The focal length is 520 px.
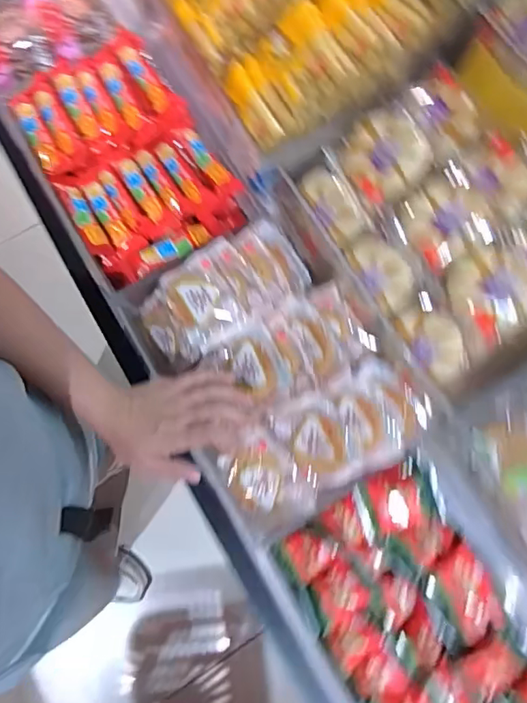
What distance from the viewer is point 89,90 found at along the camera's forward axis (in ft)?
1.950

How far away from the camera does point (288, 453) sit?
564mm

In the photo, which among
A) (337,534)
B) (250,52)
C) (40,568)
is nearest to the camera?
(40,568)

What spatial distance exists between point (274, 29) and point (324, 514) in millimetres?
495

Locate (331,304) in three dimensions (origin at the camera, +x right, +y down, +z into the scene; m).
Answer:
(0.070, -0.053, 0.556)

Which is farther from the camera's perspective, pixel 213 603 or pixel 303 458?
pixel 213 603

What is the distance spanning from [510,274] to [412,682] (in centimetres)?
40.8

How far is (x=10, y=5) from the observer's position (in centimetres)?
65.6

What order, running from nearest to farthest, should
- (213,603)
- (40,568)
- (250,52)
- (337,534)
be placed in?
(40,568), (250,52), (337,534), (213,603)

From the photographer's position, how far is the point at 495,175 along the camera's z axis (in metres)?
0.503

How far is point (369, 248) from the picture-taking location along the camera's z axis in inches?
21.10

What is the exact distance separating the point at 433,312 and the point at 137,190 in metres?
0.354

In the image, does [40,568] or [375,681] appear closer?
[40,568]

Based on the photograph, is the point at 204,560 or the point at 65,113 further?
the point at 204,560

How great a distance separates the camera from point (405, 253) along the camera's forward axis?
0.523 meters

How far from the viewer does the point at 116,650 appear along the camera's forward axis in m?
1.301

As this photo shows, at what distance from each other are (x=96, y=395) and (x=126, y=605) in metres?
1.023

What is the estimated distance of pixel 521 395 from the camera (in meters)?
0.506

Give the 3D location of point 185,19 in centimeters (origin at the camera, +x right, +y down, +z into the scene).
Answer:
(-8.2, -34.9, 51.3)

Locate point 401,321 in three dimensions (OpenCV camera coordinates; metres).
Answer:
(0.136, -0.034, 0.534)

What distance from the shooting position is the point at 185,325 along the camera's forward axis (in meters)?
0.562

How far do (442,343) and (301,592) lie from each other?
0.967 ft

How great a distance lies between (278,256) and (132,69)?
0.981 ft
